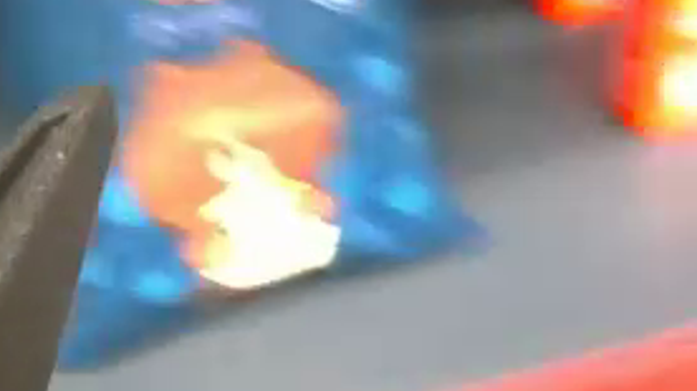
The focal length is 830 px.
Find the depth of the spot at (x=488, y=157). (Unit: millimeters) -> About 448 mm
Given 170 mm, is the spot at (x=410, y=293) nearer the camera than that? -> No
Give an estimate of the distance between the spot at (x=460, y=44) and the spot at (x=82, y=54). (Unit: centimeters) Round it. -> About 29 cm
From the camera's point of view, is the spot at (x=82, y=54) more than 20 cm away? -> Yes
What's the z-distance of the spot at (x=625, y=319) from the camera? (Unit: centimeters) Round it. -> About 36 cm
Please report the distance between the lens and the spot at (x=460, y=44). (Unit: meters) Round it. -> About 0.53 m
